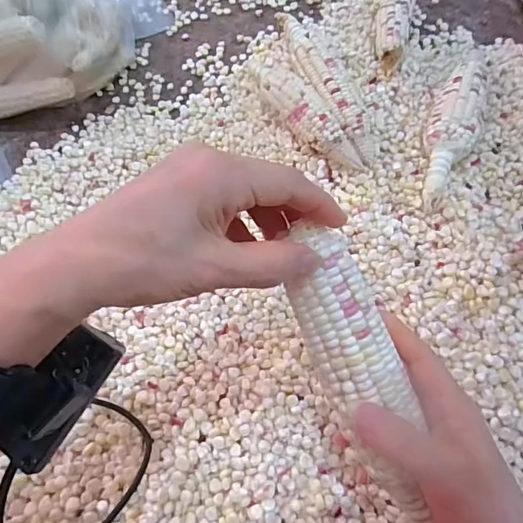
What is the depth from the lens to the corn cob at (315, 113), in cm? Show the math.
Opposite edges: (265, 66), (350, 168)
Actual size across the line of sight: about 14.2 cm
Size in pixels = sqrt((350 - 265)^2 + (168 - 66)^2) = 133 px
Focal length: about 440 px
Distance from the camera = focal length * actual size / size in pixels = 440 * 14.2 / 133 = 47.0 cm
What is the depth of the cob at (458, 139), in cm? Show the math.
Opposite edges: (481, 51), (425, 211)
Actual size across the line of sight: about 17.9 cm
Size in pixels = sqrt((481 - 425)^2 + (211 - 51)^2) = 170 px
Distance from the camera = focal length * actual size / size in pixels = 440 * 17.9 / 170 = 46.3 cm
